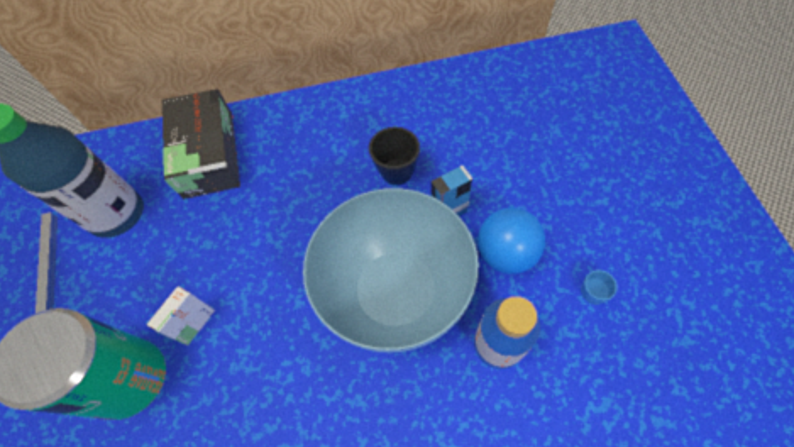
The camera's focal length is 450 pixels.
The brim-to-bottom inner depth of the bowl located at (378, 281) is 7 centimetres.
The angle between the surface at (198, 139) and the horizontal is 0 degrees.
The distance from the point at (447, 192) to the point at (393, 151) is 12 centimetres.
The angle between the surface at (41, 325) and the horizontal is 1 degree.
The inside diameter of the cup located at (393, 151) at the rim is 5 centimetres.
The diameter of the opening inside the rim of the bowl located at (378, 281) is 15 centimetres.
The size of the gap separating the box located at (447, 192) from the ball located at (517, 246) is 3 centimetres.
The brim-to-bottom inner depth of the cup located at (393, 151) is 4 centimetres.
